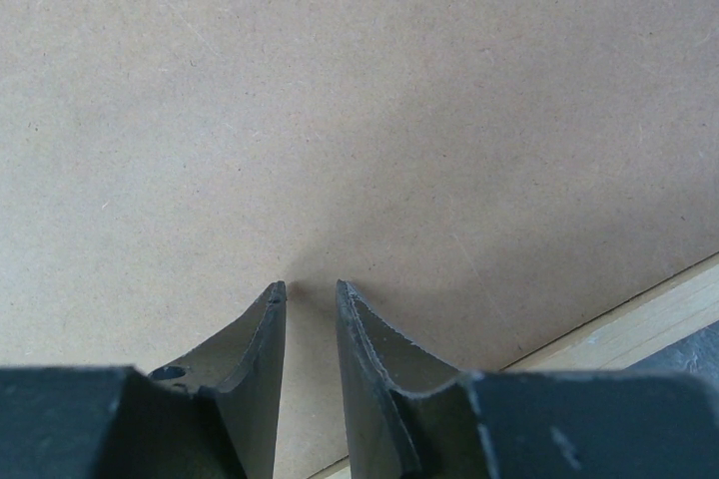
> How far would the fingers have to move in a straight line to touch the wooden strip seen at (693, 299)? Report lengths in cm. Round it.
12 centimetres
